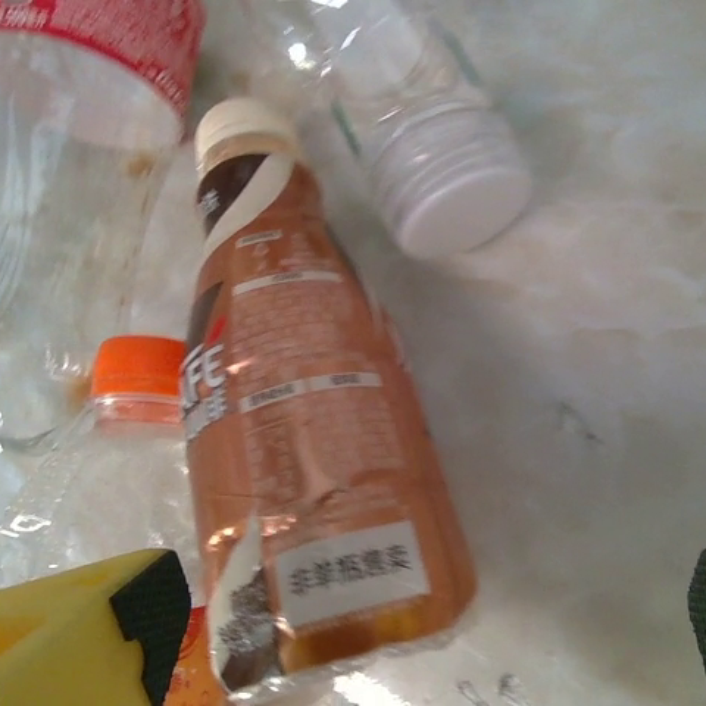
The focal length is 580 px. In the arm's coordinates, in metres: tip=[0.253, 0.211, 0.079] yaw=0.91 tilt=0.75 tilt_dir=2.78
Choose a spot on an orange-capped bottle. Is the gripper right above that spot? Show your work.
Orange-capped bottle: at (128, 383)
Spot straight below the gripper: (477, 562)
Gap right in the picture ≈ -0.093 m
Gap up in the picture ≈ 0.044 m
Picture right, in the arm's axes = (cos(yaw), sin(yaw)) = (cos(0.91), sin(0.91)) = (0.614, 0.790)
Picture up, in the arm's axes = (-sin(yaw), cos(yaw)) = (-0.790, 0.614)
Move = gap right × picture right + gap up × picture up = -0.093 × (0.614, 0.790) + 0.044 × (-0.790, 0.614) = (-0.092, -0.046) m
New position = tip + move = (0.253, 0.211) + (-0.092, -0.046) = (0.161, 0.165) m
Length of the move = √((-0.092)² + (-0.046)²) = 0.103 m
Lined up (within 0.02 m)? 0.103 ≥ 0.02, so no
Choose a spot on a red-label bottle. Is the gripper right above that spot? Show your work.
Red-label bottle: at (99, 44)
Spot straight below the gripper: (477, 562)
Gap right in the picture ≈ -0.105 m
Gap up in the picture ≈ 0.143 m
Picture right, in the arm's axes = (cos(yaw), sin(yaw)) = (cos(0.91), sin(0.91)) = (0.614, 0.790)
Picture up, in the arm's axes = (-sin(yaw), cos(yaw)) = (-0.790, 0.614)
Move = gap right × picture right + gap up × picture up = -0.105 × (0.614, 0.790) + 0.143 × (-0.790, 0.614) = (-0.177, 0.005) m
New position = tip + move = (0.253, 0.211) + (-0.177, 0.005) = (0.076, 0.216) m
Length of the move = √((-0.177)² + 0.005²) = 0.177 m
Lined up (within 0.02 m)? 0.177 ≥ 0.02, so no
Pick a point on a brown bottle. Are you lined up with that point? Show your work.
Brown bottle: at (312, 471)
Spot straight below the gripper: (477, 562)
Gap right in the picture ≈ -0.028 m
Gap up in the picture ≈ 0.019 m
Picture right, in the arm's axes = (cos(yaw), sin(yaw)) = (cos(0.91), sin(0.91)) = (0.614, 0.790)
Picture up, in the arm's axes = (-sin(yaw), cos(yaw)) = (-0.790, 0.614)
Move = gap right × picture right + gap up × picture up = -0.028 × (0.614, 0.790) + 0.019 × (-0.790, 0.614) = (-0.032, -0.010) m
New position = tip + move = (0.253, 0.211) + (-0.032, -0.010) = (0.221, 0.201) m
Length of the move = √((-0.032)² + (-0.010)²) = 0.034 m
Lined up (within 0.02 m)? 0.034 ≥ 0.02, so no
